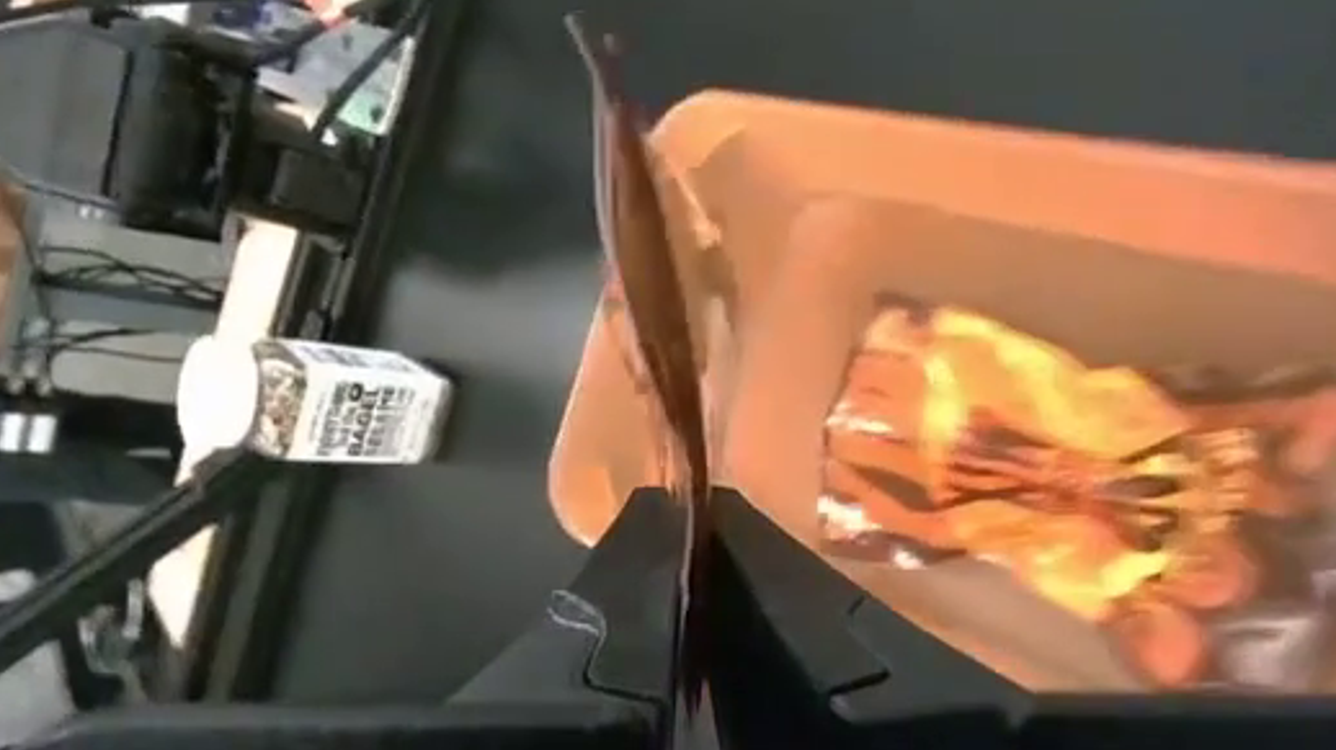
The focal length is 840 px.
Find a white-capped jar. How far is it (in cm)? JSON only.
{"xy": [310, 403], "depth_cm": 34.3}
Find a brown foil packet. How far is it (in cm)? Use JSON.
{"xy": [1177, 496], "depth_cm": 17.2}
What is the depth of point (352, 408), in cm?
35.7
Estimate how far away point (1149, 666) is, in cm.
17.4
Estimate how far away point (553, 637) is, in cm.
6.7
